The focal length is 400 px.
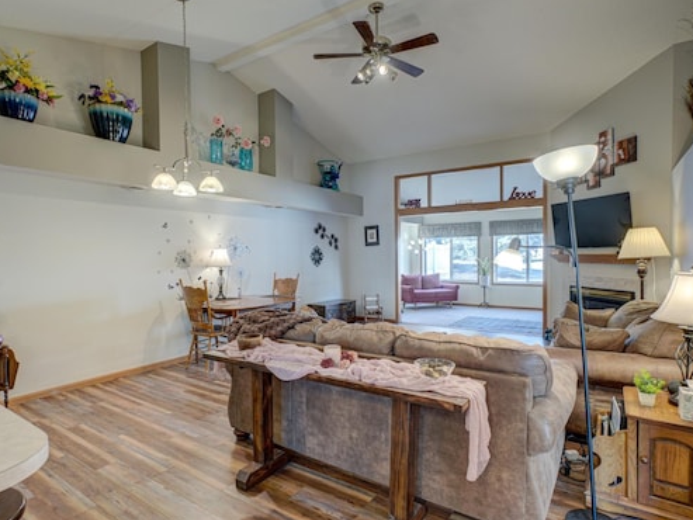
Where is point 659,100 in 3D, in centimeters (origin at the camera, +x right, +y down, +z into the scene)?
(315, -160, 400)

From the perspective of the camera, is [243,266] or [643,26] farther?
[243,266]

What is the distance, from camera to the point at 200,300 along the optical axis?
479 centimetres

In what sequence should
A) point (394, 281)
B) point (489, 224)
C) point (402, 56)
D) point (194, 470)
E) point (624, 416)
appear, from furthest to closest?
point (489, 224) > point (394, 281) > point (402, 56) > point (194, 470) > point (624, 416)

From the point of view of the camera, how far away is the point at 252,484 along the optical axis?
93.7 inches

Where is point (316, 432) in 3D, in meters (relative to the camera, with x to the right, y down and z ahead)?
(-0.18, 1.04, 2.43)

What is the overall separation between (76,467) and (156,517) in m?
0.92

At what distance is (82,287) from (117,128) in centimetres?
171

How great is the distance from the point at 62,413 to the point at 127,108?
3.01 m

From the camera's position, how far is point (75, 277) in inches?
169

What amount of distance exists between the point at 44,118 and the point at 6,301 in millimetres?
1780

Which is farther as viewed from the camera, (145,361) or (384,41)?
(145,361)

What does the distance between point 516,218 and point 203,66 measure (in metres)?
7.79

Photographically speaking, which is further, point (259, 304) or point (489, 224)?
point (489, 224)

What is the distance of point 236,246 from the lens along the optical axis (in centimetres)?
600

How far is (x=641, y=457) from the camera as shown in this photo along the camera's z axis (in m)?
2.03

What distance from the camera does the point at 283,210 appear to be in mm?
6751

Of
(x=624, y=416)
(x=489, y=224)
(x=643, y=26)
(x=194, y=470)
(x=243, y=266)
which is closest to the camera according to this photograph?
(x=624, y=416)

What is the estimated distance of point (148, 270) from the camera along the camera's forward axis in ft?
16.2

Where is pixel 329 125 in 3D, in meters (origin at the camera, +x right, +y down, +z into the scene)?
(-0.28, -2.24, 6.75)

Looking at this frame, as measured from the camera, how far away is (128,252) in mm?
4744

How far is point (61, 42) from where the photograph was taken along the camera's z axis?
412 cm

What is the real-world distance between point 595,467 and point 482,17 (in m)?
4.04
